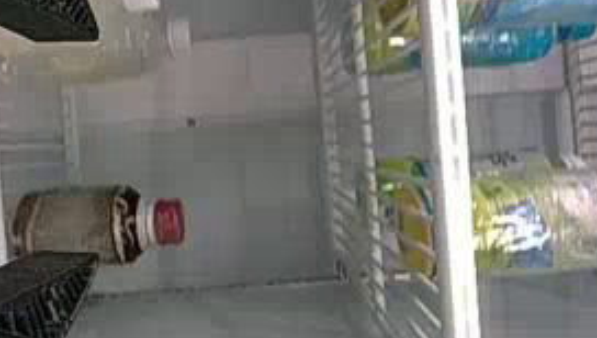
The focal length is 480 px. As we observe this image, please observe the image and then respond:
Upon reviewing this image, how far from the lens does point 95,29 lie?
184mm

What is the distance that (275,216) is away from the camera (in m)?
0.54

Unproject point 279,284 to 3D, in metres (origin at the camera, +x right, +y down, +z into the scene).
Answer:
(-0.021, 0.122, 0.516)

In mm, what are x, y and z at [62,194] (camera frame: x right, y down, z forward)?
(-188, 20, 366)

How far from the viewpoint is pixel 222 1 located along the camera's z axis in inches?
20.39

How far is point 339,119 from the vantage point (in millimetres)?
506

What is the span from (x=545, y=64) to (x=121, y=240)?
482mm

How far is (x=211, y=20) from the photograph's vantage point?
1.702 feet

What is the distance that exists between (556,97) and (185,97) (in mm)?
423

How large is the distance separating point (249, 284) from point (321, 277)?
0.08m

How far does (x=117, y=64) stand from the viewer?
1.142ft

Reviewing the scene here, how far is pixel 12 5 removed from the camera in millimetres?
142

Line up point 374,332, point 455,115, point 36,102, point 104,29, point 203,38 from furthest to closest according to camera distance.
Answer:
1. point 203,38
2. point 36,102
3. point 374,332
4. point 104,29
5. point 455,115

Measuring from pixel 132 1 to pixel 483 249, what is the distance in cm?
22.6

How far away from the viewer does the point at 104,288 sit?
1.731 feet

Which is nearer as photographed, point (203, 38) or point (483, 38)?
point (483, 38)

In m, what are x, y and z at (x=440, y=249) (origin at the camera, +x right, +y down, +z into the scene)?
(0.058, 0.033, 0.205)

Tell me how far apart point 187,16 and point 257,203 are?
224mm

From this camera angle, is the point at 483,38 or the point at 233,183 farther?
the point at 233,183

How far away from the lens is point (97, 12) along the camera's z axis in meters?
0.24

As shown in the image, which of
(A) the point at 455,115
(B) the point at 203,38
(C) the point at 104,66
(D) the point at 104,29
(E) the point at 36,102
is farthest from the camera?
(B) the point at 203,38

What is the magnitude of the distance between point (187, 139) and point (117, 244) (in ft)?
0.65

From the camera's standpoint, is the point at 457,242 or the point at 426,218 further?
the point at 426,218
